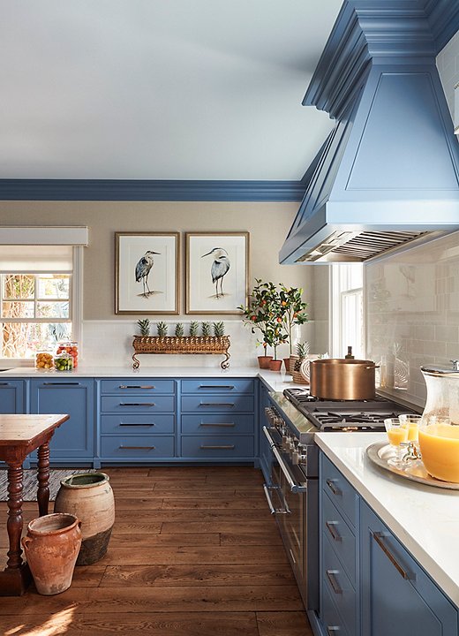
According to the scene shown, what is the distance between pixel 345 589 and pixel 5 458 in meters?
1.65

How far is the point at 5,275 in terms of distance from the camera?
5.32m

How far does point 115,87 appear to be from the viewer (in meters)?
3.10

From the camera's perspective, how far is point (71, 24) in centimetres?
246

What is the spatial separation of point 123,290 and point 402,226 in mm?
3605

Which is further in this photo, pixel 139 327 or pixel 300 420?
pixel 139 327

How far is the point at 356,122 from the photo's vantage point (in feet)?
6.93

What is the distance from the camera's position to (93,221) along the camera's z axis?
5.21m

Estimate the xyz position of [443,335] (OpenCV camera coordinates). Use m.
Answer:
(0.94, 0.08, 2.29)

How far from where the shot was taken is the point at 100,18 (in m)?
2.41

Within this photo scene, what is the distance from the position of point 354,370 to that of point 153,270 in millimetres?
2921

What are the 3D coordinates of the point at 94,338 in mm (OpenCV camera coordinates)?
(-1363, 209, 5234)

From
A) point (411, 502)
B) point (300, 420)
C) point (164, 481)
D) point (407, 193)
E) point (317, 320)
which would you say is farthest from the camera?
point (317, 320)

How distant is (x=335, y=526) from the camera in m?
1.86

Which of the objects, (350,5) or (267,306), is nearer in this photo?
(350,5)

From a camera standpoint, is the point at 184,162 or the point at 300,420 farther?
the point at 184,162

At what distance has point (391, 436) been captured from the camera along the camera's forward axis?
1.74 m

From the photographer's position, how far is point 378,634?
4.58 ft

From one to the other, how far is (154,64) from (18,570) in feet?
8.85

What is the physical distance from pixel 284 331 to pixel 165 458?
5.61ft

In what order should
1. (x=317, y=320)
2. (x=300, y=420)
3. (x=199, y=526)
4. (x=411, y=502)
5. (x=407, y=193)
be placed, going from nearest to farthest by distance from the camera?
(x=411, y=502), (x=407, y=193), (x=300, y=420), (x=199, y=526), (x=317, y=320)

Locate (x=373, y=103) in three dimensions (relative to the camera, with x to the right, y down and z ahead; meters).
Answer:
(0.59, -0.88, 2.14)

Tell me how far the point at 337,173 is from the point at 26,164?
3528 mm
